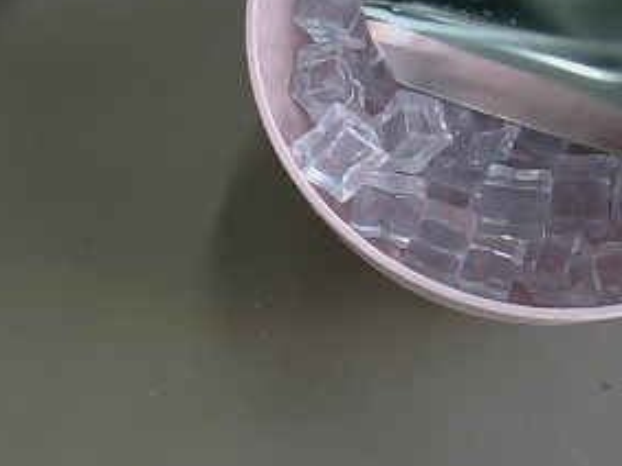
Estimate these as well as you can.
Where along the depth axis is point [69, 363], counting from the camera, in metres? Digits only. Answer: 0.403
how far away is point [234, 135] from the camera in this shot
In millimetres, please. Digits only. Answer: 431
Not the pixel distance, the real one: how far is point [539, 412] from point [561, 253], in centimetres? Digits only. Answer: 7.2
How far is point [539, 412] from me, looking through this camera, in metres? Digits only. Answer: 0.389
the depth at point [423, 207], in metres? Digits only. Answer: 0.366
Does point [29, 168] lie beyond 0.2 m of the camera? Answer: Yep.
